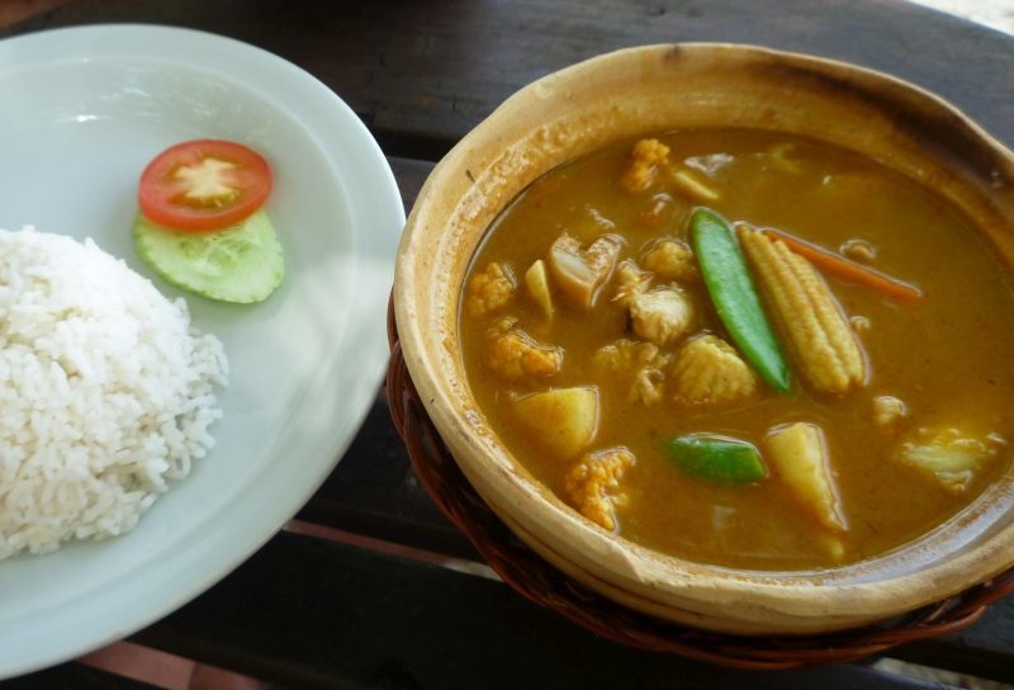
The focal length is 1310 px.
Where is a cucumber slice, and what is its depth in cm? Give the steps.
Location: (216, 258)
Edge pixels: (134, 245), (284, 268)
Apparent size = sqrt((284 - 134)**2 + (268 - 245)**2) = 152 px
Actual size ~ 5.4 cm
Distance from the camera = focal length * actual size / apparent size = 1310 * 5.4 / 152 = 46.5 cm
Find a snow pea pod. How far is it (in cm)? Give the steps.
Location: (737, 296)
Edge pixels: (697, 208), (782, 391)
Apparent size = sqrt((782 - 697)**2 + (391 - 208)**2) = 202 px
Actual size ~ 5.9 cm
Distance from the camera = focal length * actual size / apparent size = 1310 * 5.9 / 202 = 38.3 cm
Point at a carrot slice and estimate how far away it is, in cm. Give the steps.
Location: (848, 268)
Edge pixels: (761, 230), (918, 298)
Apparent size = sqrt((918 - 761)**2 + (298 - 230)**2) = 171 px
Actual size ~ 5.1 cm
Distance from the camera = focal length * actual size / apparent size = 1310 * 5.1 / 171 = 39.1 cm
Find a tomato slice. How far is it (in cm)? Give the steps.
Location: (204, 185)
Edge pixels: (138, 194), (270, 175)
Apparent size = sqrt((270 - 138)**2 + (194 - 175)**2) = 133 px
Actual size ~ 4.9 cm
Distance from the camera = focal length * actual size / apparent size = 1310 * 4.9 / 133 = 48.3 cm
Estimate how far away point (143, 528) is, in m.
0.388
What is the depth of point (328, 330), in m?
0.424
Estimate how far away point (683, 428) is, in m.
0.362
